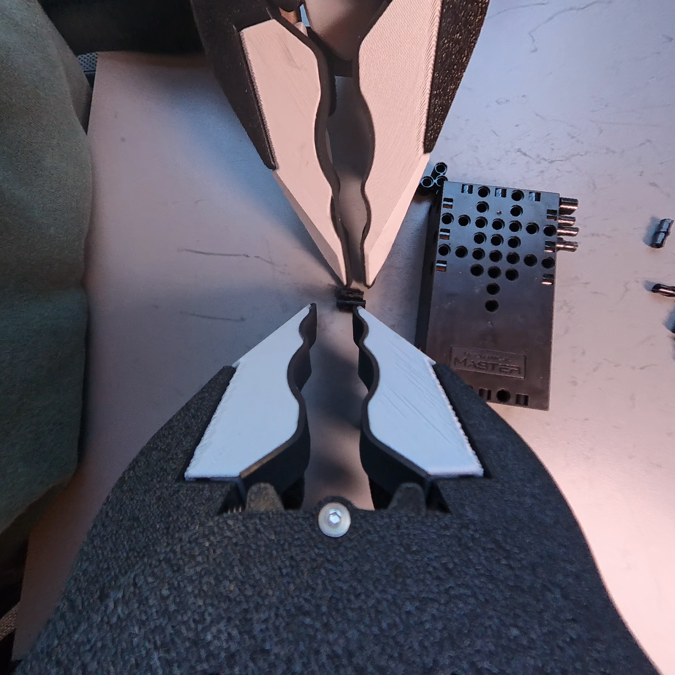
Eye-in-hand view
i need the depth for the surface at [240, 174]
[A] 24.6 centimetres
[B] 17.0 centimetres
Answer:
[B]
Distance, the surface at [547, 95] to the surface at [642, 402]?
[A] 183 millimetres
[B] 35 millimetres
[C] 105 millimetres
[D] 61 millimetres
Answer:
[A]
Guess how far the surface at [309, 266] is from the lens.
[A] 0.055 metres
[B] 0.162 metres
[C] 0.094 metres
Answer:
[B]
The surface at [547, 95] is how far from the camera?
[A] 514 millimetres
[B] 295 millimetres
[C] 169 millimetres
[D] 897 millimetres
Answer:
[C]
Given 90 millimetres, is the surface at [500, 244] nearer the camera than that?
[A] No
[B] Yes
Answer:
[A]
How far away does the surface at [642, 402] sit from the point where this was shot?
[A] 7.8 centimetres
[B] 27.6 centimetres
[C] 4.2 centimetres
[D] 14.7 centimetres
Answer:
[D]
